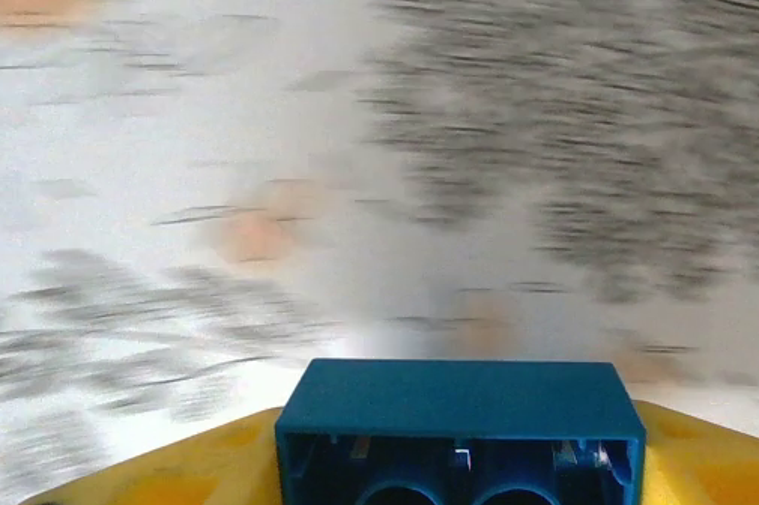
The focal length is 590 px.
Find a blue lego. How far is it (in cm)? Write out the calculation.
Position in the image: (423, 466)
Opposite edges: (280, 465), (642, 465)
Size in pixels = 642 - 280 = 362 px
True size ≈ 4.7 cm
Distance = focal length × true size / size in pixels = 590 × 4.7 / 362 = 7.7 cm
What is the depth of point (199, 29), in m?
0.111
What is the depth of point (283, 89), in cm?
11.0
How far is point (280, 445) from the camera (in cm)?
7.7
